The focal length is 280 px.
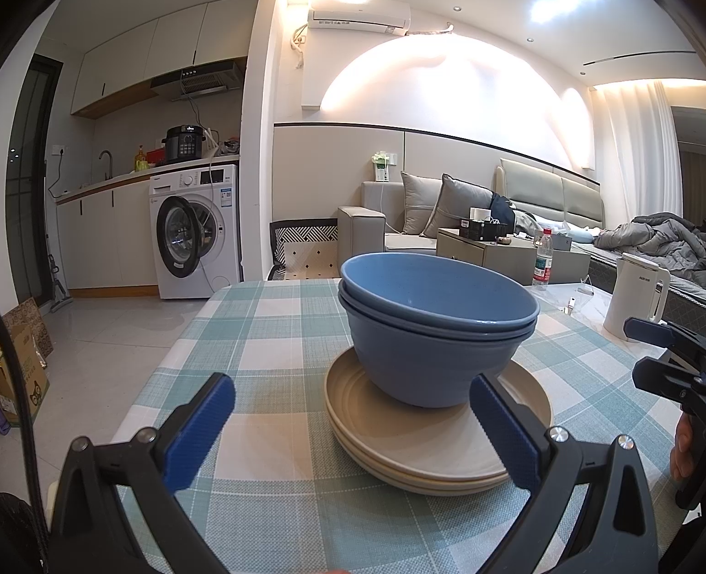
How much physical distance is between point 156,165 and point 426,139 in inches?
84.02

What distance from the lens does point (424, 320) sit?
0.500ft

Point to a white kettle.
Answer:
(636, 304)

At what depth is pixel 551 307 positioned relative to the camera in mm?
484

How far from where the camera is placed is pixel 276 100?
1.81m

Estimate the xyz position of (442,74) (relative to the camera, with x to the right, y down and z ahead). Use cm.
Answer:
(80.4, -191.0, 188.4)

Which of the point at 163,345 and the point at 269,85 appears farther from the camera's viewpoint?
the point at 269,85

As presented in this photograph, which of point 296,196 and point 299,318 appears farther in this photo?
point 296,196

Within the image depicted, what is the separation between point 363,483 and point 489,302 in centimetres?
19.9

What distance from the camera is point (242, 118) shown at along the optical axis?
1363mm

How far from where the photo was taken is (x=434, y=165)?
2125 millimetres

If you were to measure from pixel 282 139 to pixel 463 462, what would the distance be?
7.398ft

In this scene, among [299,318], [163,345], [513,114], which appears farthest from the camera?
[513,114]

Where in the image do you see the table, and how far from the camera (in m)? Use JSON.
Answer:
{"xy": [264, 336], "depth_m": 0.371}

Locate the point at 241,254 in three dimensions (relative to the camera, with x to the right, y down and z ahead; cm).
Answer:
(-69.3, -20.7, 164.6)

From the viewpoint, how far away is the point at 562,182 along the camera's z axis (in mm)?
2214

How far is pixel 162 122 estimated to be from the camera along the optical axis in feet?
5.42

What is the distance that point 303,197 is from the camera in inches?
81.99

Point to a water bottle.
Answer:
(543, 259)

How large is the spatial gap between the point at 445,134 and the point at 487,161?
0.47 m
